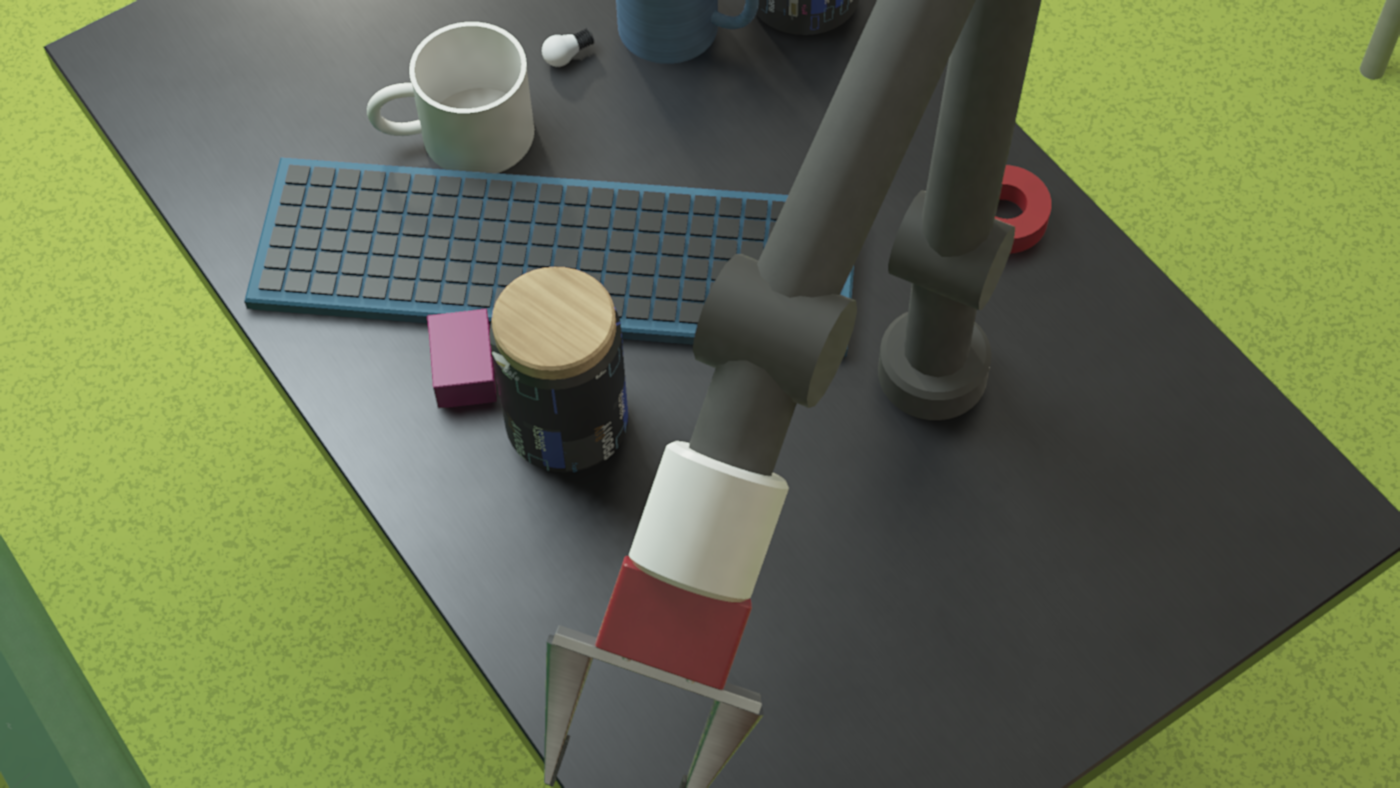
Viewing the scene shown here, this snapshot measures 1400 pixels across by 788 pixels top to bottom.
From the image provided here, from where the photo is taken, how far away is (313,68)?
1657 millimetres

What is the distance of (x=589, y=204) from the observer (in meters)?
1.569

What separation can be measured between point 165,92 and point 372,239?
0.230 metres

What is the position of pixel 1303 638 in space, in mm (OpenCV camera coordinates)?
(586, 237, 2068)

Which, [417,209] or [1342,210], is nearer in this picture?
[417,209]

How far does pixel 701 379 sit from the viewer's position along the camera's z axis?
150.7 cm

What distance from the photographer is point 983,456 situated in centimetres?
147.2

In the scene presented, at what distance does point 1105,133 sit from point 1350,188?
27.3cm

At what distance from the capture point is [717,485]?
1046 mm

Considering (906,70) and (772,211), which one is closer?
(906,70)

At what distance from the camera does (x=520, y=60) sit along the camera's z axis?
1.571m

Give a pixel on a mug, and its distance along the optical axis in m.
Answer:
(466,82), 1.632 m

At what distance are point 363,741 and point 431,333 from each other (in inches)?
26.07

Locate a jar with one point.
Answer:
(560, 369)

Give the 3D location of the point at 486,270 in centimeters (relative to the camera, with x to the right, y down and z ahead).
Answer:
(-15.4, -8.9, 153.6)

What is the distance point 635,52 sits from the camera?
1658mm

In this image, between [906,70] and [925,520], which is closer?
[906,70]

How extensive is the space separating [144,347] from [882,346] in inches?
41.58

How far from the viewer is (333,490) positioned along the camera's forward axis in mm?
2166
